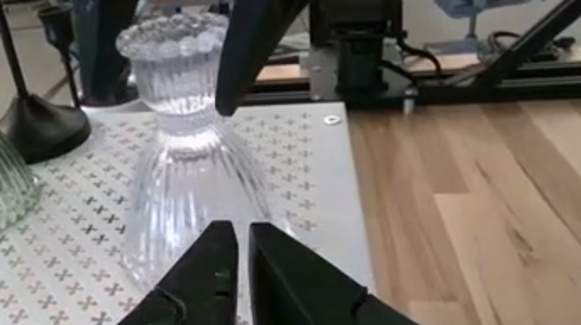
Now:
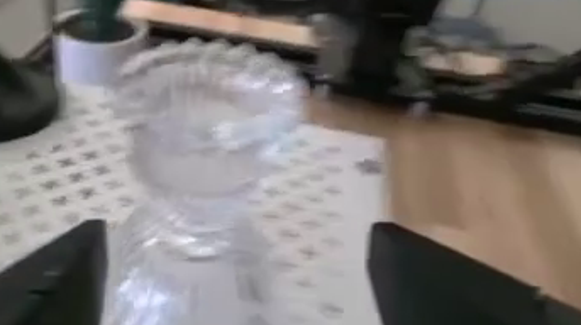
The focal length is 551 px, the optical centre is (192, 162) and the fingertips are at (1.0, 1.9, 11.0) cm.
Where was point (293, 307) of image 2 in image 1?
[282, 208]
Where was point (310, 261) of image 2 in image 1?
[290, 182]
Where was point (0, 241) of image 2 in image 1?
[61, 212]
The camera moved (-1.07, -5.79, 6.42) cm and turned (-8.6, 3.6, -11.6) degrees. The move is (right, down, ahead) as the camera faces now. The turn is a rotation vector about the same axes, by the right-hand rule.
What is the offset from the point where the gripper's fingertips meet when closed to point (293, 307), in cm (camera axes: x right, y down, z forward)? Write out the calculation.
Match in image 1: (282, 208)
Lens distortion: small
With the camera's turn undone = (282, 208) rotated by (8.6, -3.6, 11.6) degrees = (244, 139)
Parallax in y = 139 - 307 = -168 px
Pixels from centre = 139 - 162 = -23 px
Depth = (focal length × move down - pixels from centre × move ahead) / parallax = (551 × (-5.79) - (-23) × 6.42) / (-168) = (-3190.29 - (-147.66)) / (-168) = -3042.63 / (-168) = 18.1 cm
Right of the camera = (x - centre x) × depth / focal length = (293 - 192) × 18.1 / 551 = 3.3 cm
Down from the camera = (y - centre y) × depth / focal length = (307 - 162) × 18.1 / 551 = 4.8 cm
From the fingertips = (right, down, depth) - fingertips = (3.3, 4.8, 18.1) - (1.0, 1.9, 11.0) = (2.3, 2.9, 7.1) cm
Would the fingertips close on that exact spot? no
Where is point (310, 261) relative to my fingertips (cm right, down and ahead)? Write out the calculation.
Match in image 1: (290, 182)
Lens distortion: small
With the camera's turn undone = (290, 182) rotated by (8.6, -3.6, 11.6) degrees = (257, 116)
Parallax in y = 116 - 261 = -145 px
Pixels from centre = 116 - 162 = -46 px
Depth = (focal length × move down - pixels from centre × move ahead) / parallax = (551 × (-5.79) - (-46) × 6.42) / (-145) = (-3190.29 - (-295.32)) / (-145) = -2894.97 / (-145) = 20.0 cm
Right of the camera = (x - centre x) × depth / focal length = (310 - 192) × 20.0 / 551 = 4.3 cm
Down from the camera = (y - centre y) × depth / focal length = (261 - 162) × 20.0 / 551 = 3.6 cm
From the fingertips = (right, down, depth) - fingertips = (4.3, 3.6, 20.0) - (1.0, 1.9, 11.0) = (3.3, 1.7, 9.0) cm
Would the fingertips close on that exact spot? no
